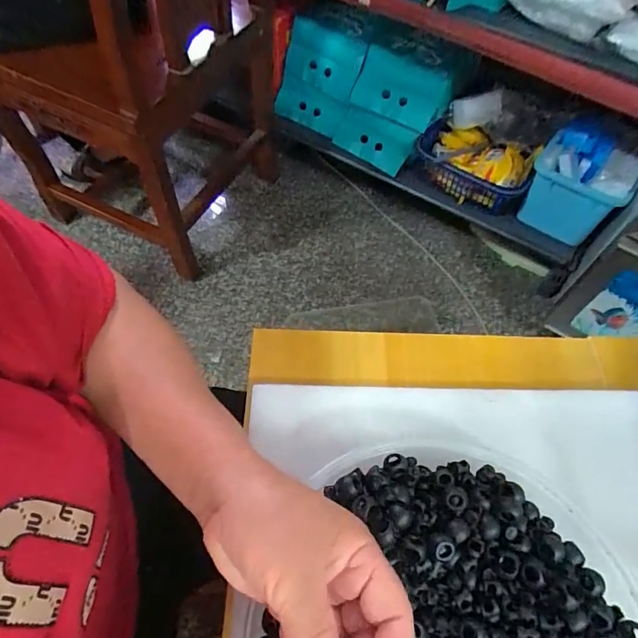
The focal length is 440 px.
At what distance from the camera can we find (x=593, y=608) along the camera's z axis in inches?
9.72

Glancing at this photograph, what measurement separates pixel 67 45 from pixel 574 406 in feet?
3.439

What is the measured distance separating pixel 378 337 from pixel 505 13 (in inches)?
38.74

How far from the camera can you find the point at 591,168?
1157mm

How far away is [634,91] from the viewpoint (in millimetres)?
859

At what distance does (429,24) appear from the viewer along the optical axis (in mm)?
1045

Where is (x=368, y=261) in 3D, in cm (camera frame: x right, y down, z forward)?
(13.2, -15.2, 117.6)

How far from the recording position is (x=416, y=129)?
110.1cm

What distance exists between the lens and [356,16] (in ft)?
3.766

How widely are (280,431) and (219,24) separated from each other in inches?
43.38

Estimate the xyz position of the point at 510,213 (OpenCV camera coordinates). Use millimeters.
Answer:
(467, -254, 1091)

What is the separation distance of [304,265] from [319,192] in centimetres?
31.0

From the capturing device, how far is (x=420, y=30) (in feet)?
3.504

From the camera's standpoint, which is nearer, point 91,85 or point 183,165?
point 91,85

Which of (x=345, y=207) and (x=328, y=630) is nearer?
(x=328, y=630)

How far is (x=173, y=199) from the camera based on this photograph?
3.497ft

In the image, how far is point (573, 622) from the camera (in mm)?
244

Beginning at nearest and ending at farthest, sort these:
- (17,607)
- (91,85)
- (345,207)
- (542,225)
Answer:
(17,607), (91,85), (542,225), (345,207)

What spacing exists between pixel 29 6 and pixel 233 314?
2.285 feet

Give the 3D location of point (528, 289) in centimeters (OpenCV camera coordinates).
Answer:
(56.3, -7.6, 119.4)

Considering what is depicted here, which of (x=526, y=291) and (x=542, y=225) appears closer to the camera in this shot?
(x=542, y=225)

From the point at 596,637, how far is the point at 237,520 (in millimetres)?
214

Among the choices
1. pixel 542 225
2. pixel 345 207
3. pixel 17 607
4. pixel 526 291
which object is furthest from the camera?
pixel 345 207
